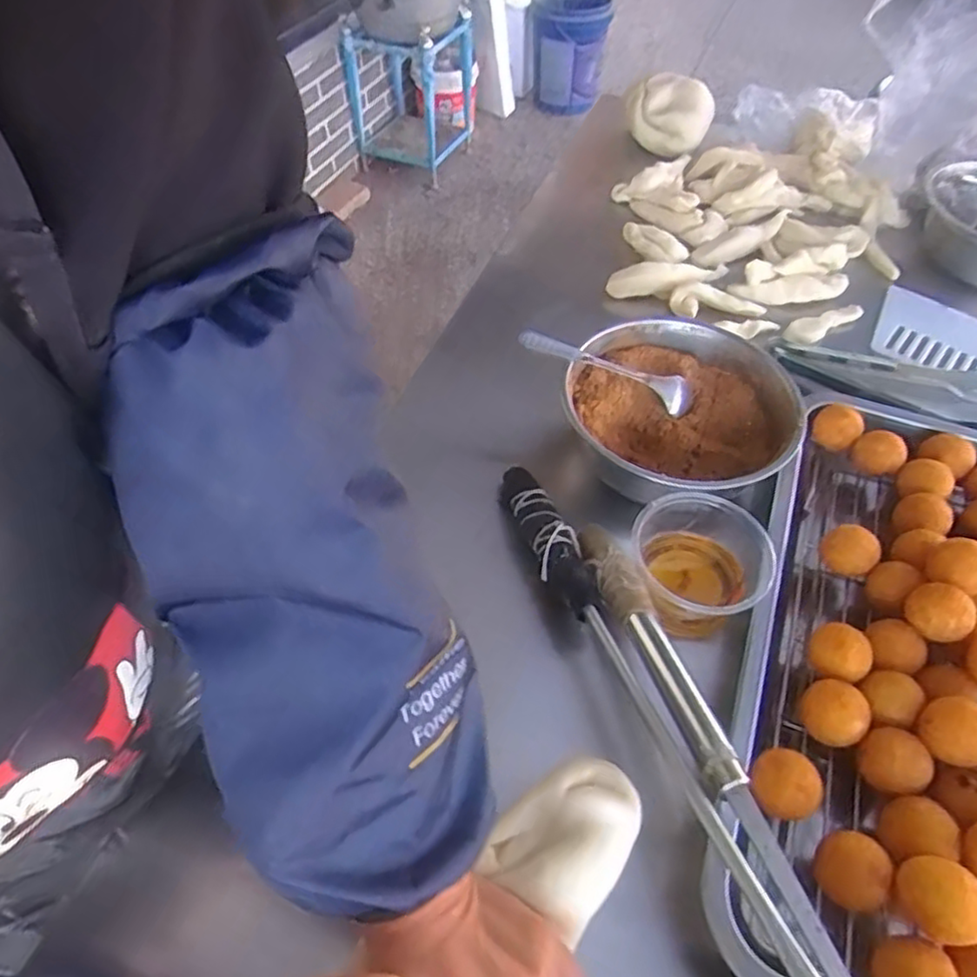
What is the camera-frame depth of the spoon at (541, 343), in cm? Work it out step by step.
Edges: (527, 330), (690, 407)
Physical span across the line of sight: about 14.8 cm
Apparent span = sqrt((690 - 527)^2 + (407 - 330)^2) = 180 px
Focal length: about 680 px
Distance from the camera = focal length * physical span / apparent span = 680 * 14.8 / 180 = 55.9 cm
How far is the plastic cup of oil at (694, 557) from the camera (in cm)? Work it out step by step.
Edges: (703, 493), (703, 639)
Physical span across the line of sight: about 10.4 cm
Apparent span = 639 - 493 = 146 px
Distance from the camera = focal length * physical span / apparent span = 680 * 10.4 / 146 = 48.4 cm
